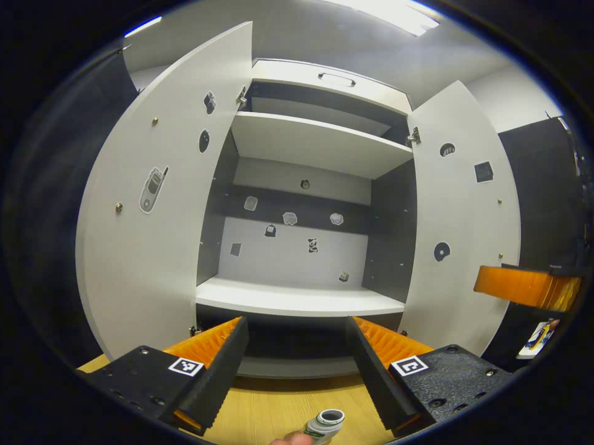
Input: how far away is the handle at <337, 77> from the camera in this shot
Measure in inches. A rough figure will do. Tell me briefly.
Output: The handle at <337, 77> has a depth from the camera of 18 in.
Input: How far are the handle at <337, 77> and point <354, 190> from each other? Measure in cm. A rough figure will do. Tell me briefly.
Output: The distance from the handle at <337, 77> to point <354, 190> is 45 cm.
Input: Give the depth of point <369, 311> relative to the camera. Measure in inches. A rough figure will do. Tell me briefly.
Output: In this image, the depth of point <369, 311> is roughly 15 in.
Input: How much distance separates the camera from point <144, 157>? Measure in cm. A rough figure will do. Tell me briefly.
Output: From the lens, point <144, 157> is about 14 cm away.
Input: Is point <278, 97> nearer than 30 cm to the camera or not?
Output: Nope
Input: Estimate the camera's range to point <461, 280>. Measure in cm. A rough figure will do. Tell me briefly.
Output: The range from the camera to point <461, 280> is 24 cm.
